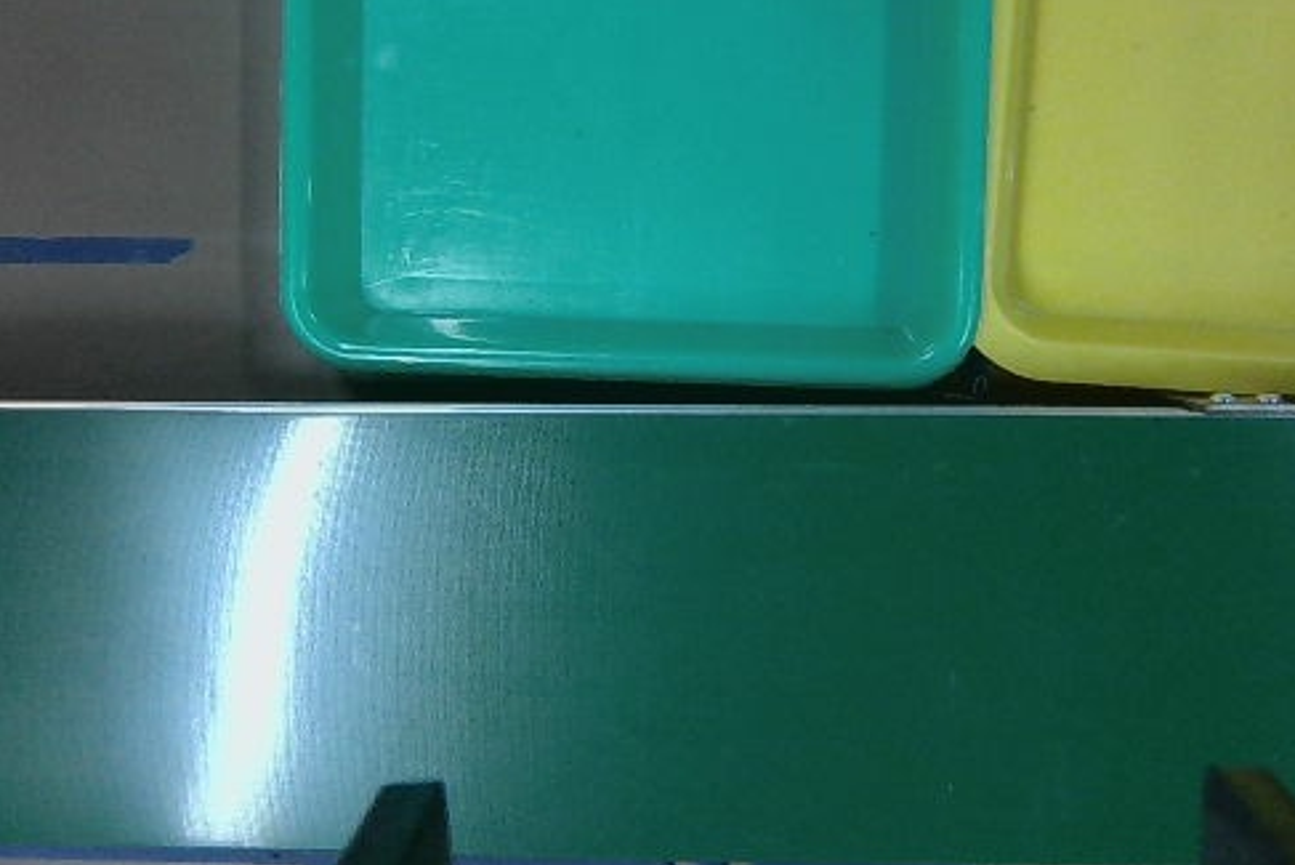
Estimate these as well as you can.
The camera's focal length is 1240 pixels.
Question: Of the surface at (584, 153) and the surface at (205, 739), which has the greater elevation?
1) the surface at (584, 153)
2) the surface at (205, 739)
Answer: 2

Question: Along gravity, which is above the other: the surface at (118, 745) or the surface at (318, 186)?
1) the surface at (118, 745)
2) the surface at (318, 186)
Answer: 1

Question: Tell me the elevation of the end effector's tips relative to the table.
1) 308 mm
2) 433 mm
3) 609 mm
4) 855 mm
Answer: 1

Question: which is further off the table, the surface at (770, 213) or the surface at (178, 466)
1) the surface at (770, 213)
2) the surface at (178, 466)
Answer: 2

